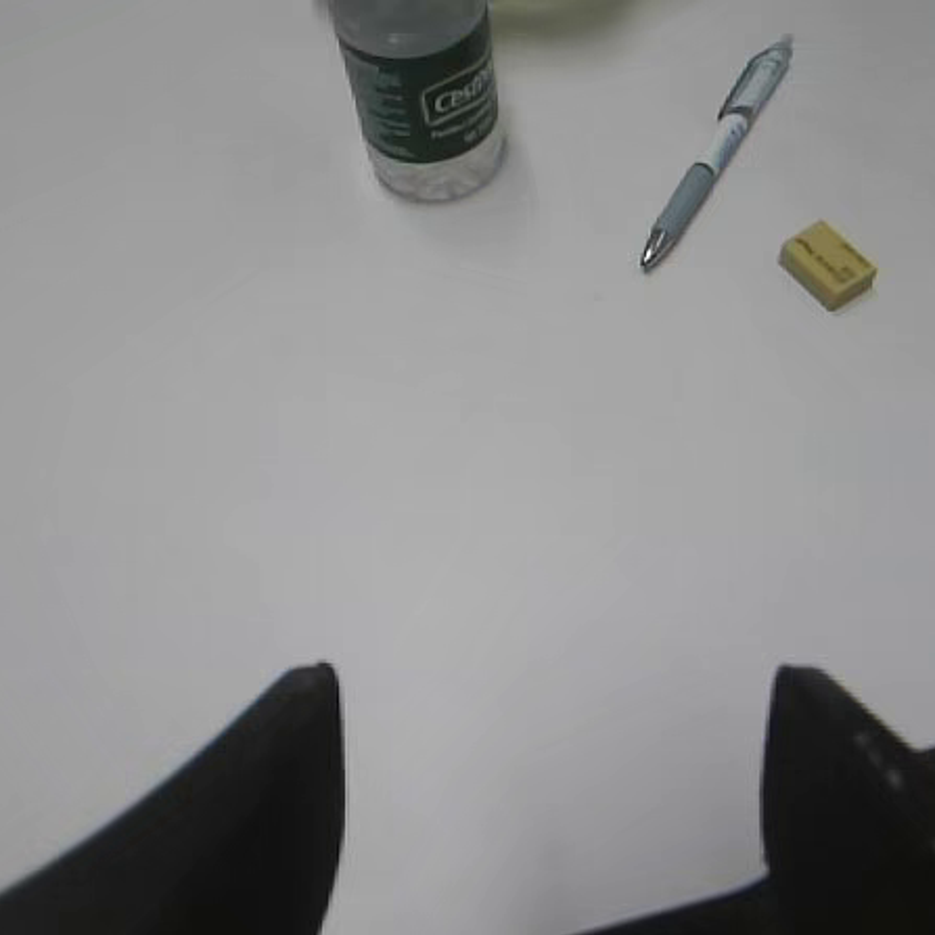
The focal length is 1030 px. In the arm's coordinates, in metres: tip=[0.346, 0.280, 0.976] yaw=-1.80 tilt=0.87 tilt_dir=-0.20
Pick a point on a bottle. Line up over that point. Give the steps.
Bottle: at (417, 53)
Spot straight below the gripper: (563, 926)
Offset right in the picture ≈ -0.050 m
Offset up in the picture ≈ 0.281 m
Picture right, in the arm's axes = (cos(yaw), sin(yaw)) = (cos(-1.80), sin(-1.80)) = (-0.227, -0.974)
Picture up, in the arm's axes = (-sin(yaw), cos(yaw)) = (0.974, -0.227)
Move = offset right × picture right + offset up × picture up = -0.050 × (-0.227, -0.974) + 0.281 × (0.974, -0.227) = (0.285, -0.015) m
Goal = tip + move = (0.346, 0.280) + (0.285, -0.015) = (0.631, 0.265) m
Distance to move = √(0.285² + (-0.015)²) = 0.285 m
Lined up before moving (within 0.02 m)? 0.285 ≥ 0.02, so no
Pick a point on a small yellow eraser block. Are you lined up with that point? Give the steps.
Small yellow eraser block: at (816, 256)
Spot straight below the gripper: (563, 926)
Offset right in the picture ≈ 0.100 m
Offset up in the picture ≈ 0.239 m
Picture right, in the arm's axes = (cos(yaw), sin(yaw)) = (cos(-1.80), sin(-1.80)) = (-0.227, -0.974)
Picture up, in the arm's axes = (-sin(yaw), cos(yaw)) = (0.974, -0.227)
Move = offset right × picture right + offset up × picture up = 0.100 × (-0.227, -0.974) + 0.239 × (0.974, -0.227) = (0.210, -0.152) m
Goal = tip + move = (0.346, 0.280) + (0.210, -0.152) = (0.556, 0.128) m
Distance to move = √(0.210² + (-0.152)²) = 0.259 m
Lined up (within 0.02 m)? 0.259 ≥ 0.02, so no
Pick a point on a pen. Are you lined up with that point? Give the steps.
Pen: at (766, 72)
Spot straight below the gripper: (563, 926)
Offset right in the picture ≈ 0.092 m
Offset up in the picture ≈ 0.344 m
Picture right, in the arm's axes = (cos(yaw), sin(yaw)) = (cos(-1.80), sin(-1.80)) = (-0.227, -0.974)
Picture up, in the arm's axes = (-sin(yaw), cos(yaw)) = (0.974, -0.227)
Move = offset right × picture right + offset up × picture up = 0.092 × (-0.227, -0.974) + 0.344 × (0.974, -0.227) = (0.314, -0.168) m
Goal = tip + move = (0.346, 0.280) + (0.314, -0.168) = (0.660, 0.112) m
Distance to move = √(0.314² + (-0.168)²) = 0.356 m
Lined up (within 0.02 m)? 0.356 ≥ 0.02, so no
